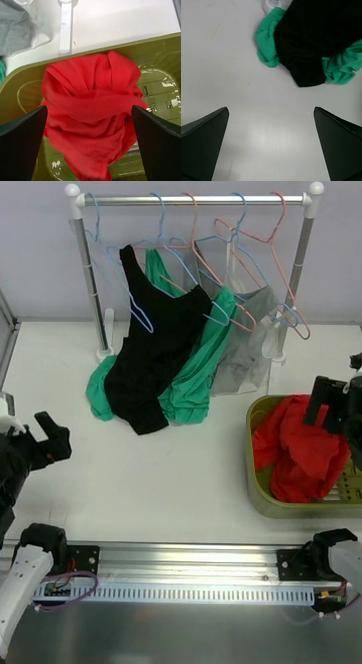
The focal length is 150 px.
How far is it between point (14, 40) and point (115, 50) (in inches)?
11.20

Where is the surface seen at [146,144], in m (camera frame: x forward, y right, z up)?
(0.112, 0.043, -0.041)

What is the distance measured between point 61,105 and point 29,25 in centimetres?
26.3

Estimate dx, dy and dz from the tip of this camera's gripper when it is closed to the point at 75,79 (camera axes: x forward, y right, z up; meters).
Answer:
(0.076, -0.020, 0.036)

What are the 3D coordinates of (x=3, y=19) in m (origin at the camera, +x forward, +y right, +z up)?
(0.321, -0.191, 0.157)

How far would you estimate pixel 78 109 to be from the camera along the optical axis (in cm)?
21.9

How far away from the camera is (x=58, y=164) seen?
13.65 inches

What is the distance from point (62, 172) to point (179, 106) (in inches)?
12.59

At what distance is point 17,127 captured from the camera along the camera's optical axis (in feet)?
0.299

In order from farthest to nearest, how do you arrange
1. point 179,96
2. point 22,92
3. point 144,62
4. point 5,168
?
1. point 179,96
2. point 144,62
3. point 22,92
4. point 5,168

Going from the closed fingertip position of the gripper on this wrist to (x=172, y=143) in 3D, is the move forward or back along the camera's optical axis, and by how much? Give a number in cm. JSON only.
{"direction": "back", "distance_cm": 7.3}

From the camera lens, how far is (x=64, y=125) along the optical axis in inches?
9.14

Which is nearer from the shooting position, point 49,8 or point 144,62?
point 144,62

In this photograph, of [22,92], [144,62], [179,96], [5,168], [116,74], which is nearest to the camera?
[5,168]

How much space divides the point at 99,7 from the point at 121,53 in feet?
0.850

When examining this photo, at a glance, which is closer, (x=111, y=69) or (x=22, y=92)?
(x=111, y=69)

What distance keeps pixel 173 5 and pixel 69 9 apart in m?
0.302

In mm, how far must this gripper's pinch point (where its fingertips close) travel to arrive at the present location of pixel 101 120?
90

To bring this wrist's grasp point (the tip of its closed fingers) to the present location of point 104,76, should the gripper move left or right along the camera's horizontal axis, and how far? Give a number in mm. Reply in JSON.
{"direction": "right", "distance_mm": 23}

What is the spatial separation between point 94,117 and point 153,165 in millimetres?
125

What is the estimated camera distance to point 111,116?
8.83 inches

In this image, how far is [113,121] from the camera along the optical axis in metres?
0.237

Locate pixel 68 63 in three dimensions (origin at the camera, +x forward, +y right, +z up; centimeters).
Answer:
(23.0, -3.5, 4.2)

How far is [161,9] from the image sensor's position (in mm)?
424

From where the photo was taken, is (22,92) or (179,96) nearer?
(22,92)

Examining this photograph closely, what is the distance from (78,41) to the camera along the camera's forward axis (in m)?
0.420

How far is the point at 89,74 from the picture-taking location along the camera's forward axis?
22.8cm
